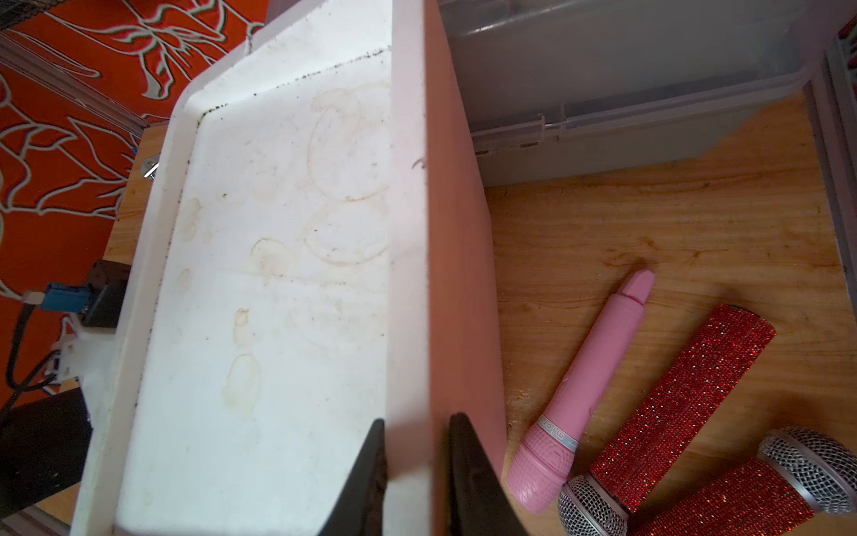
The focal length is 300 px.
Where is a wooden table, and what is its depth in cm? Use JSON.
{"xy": [673, 223], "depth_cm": 31.0}
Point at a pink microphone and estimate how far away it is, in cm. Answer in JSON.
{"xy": [589, 385], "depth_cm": 27.4}
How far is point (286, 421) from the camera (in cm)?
12.6
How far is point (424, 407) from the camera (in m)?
0.08
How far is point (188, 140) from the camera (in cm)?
20.0
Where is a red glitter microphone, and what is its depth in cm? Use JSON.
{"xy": [686, 409], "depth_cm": 24.6}
